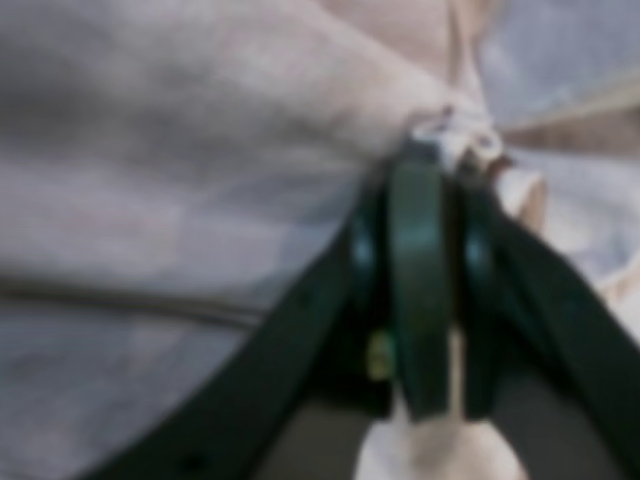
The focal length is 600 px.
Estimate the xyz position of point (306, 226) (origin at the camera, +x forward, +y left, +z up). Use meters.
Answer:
(0.118, 0.002, 0.003)

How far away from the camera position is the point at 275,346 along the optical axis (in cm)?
7.7

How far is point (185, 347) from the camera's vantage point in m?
0.123

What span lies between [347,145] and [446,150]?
0.71 inches

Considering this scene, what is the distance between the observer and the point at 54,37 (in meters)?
0.110

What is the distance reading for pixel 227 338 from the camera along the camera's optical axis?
0.121 m

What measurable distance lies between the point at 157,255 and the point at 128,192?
0.49 inches

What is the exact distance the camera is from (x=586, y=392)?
6.1cm

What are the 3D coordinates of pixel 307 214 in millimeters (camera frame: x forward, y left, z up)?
(118, 2, 5)

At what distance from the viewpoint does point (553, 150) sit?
0.113 meters

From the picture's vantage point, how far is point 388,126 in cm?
11.0

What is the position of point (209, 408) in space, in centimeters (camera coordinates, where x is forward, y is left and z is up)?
(6.8, 1.1, -1.8)

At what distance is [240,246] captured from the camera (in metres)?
0.117

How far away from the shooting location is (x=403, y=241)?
0.296ft
